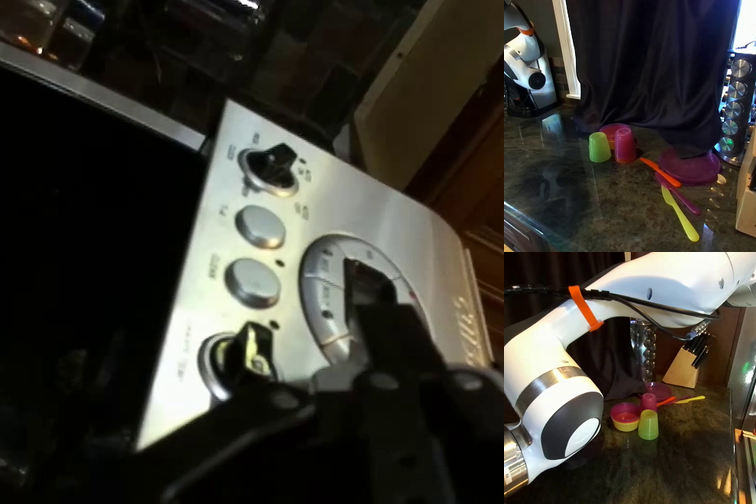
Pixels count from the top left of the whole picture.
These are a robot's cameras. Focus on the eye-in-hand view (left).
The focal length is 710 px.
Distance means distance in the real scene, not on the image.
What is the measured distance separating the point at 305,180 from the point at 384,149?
0.732 metres

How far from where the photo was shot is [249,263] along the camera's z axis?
186 mm

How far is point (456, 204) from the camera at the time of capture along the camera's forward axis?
2.455 feet

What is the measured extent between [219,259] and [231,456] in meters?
0.088

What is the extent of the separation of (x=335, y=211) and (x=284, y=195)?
1.8 cm

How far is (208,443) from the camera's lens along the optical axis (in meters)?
0.107

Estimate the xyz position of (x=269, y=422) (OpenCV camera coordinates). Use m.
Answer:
(0.003, 0.027, 0.112)

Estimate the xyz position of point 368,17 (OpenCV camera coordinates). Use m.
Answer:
(0.164, -0.330, 1.017)

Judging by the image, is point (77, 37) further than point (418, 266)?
Yes

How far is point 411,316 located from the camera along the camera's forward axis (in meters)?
0.158

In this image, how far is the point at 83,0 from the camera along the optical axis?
44.8 centimetres

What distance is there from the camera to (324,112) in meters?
1.092

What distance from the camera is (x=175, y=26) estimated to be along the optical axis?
36.88 inches

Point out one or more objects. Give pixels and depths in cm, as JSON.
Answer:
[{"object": "machine", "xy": [382, 212], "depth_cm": 23.9}]

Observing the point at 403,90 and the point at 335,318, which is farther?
the point at 403,90

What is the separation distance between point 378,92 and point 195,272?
931 millimetres

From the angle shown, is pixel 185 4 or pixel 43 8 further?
pixel 185 4

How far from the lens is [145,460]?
10.3 centimetres
